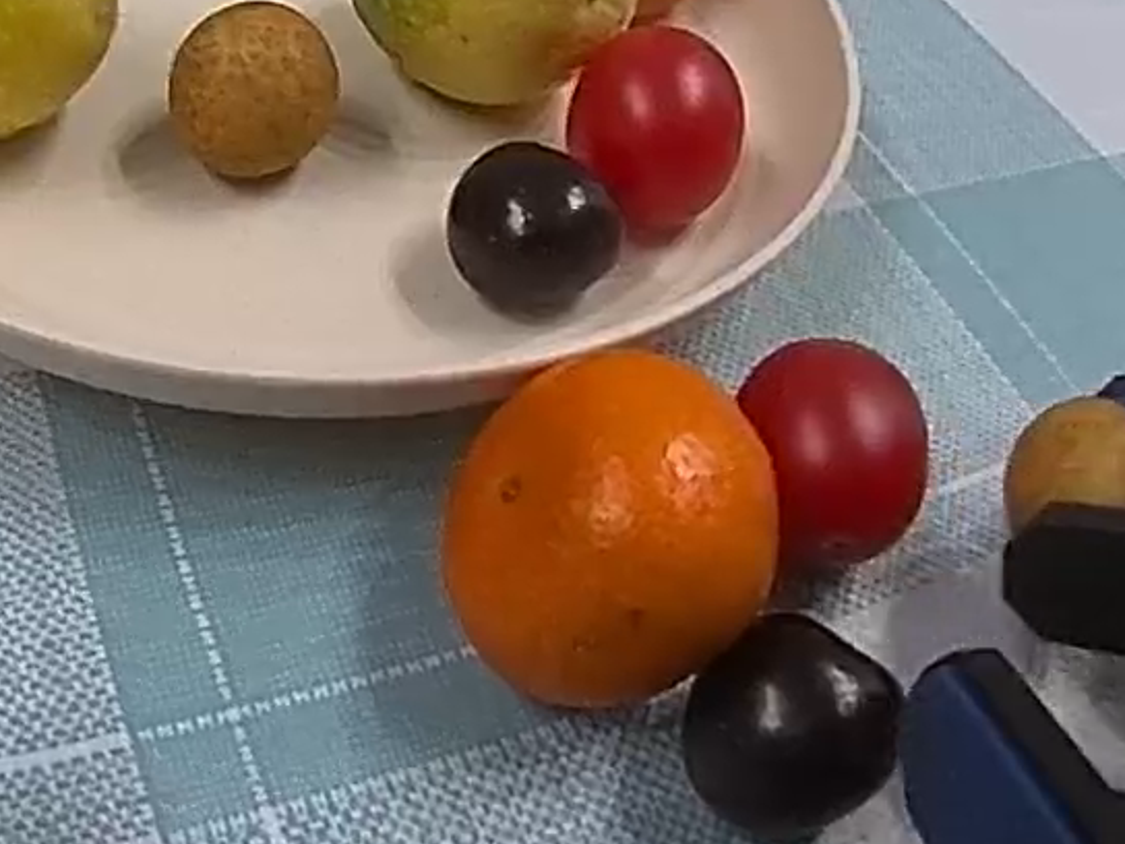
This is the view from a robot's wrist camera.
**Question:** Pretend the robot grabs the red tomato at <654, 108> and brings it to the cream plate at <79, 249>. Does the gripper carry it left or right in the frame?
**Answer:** left

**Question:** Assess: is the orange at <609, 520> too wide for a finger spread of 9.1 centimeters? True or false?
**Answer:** false

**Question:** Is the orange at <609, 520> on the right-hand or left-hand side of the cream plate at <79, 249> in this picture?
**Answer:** right

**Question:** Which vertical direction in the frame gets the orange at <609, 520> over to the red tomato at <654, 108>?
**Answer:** up

